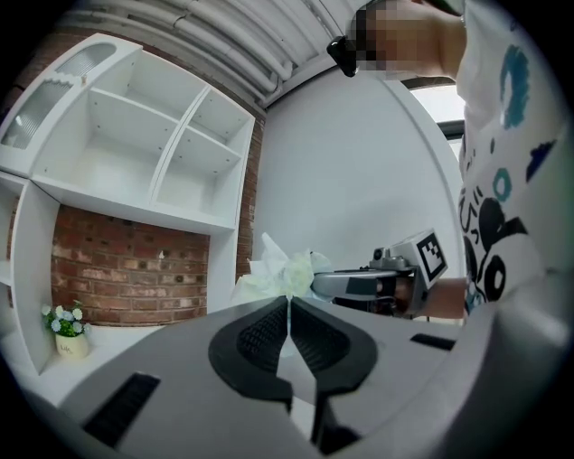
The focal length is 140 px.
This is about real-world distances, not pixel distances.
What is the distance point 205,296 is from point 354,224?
817 millimetres

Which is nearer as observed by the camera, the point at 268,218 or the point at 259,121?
the point at 268,218

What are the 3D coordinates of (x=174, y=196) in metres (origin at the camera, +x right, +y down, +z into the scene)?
(-0.522, -0.153, 0.518)

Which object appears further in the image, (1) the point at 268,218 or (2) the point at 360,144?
(1) the point at 268,218

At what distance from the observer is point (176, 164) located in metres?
0.520

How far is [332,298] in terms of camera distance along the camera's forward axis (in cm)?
15.2

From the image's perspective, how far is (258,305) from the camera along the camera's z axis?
0.281ft

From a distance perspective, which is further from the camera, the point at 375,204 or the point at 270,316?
the point at 375,204

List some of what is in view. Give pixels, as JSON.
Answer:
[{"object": "pack", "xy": [275, 274]}]

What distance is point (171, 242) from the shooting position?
1.740ft

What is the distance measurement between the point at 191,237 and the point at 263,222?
1.440 ft

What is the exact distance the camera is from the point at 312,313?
78 millimetres

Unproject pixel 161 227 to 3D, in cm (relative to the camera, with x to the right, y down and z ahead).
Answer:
(-57.7, -1.0, 49.9)

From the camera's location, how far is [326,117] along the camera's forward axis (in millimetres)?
733

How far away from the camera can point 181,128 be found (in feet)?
1.115

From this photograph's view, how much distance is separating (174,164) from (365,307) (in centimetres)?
84.9

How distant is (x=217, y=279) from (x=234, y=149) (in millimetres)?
645

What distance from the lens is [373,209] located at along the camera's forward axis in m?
0.505
